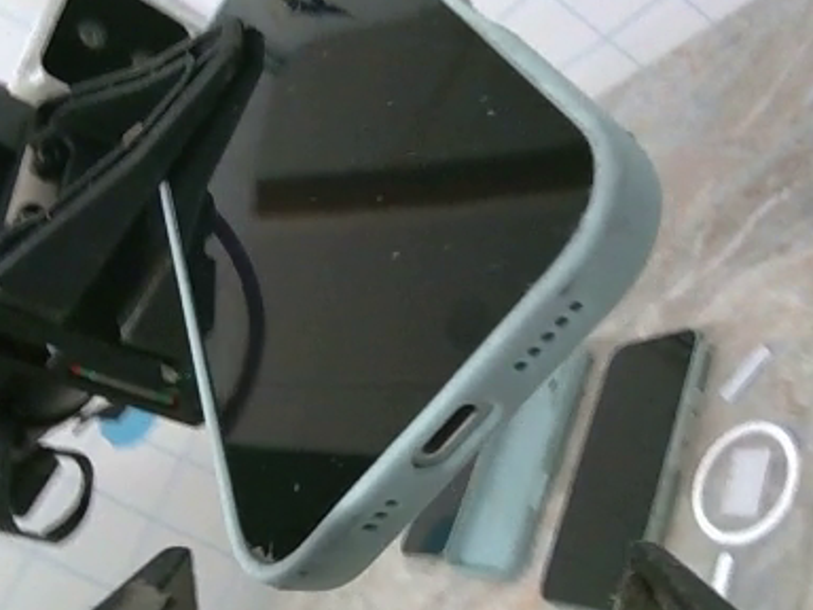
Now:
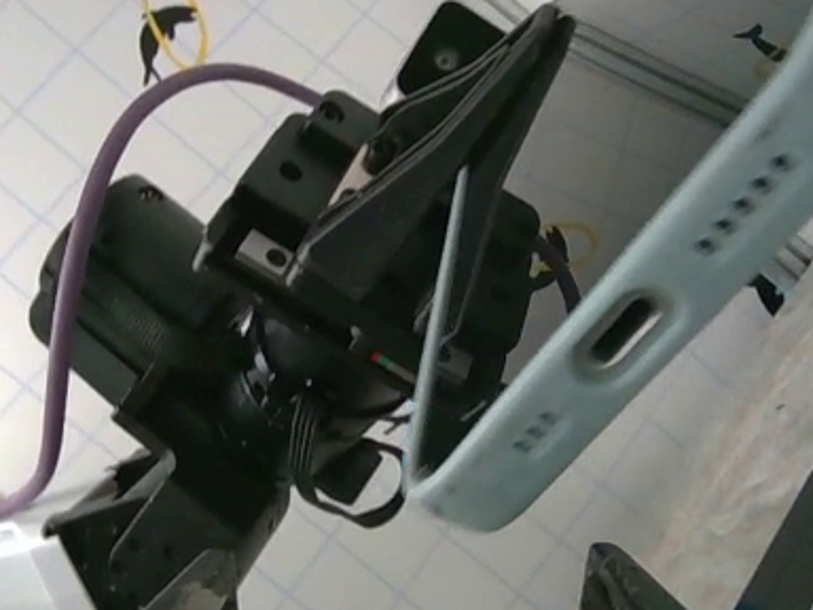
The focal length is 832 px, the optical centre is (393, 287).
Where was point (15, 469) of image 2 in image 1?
out of view
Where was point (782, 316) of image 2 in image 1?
hidden
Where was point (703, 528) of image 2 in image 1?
hidden
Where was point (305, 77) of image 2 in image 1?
out of view
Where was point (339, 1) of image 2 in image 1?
out of view
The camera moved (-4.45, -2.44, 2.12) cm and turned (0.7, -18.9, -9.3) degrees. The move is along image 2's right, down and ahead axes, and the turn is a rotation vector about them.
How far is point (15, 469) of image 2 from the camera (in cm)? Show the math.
Match in image 1: out of view, so can't triangulate
Depth ≈ 76.4 cm
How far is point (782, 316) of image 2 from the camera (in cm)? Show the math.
Match in image 1: hidden, so can't triangulate
Depth ≈ 80.8 cm
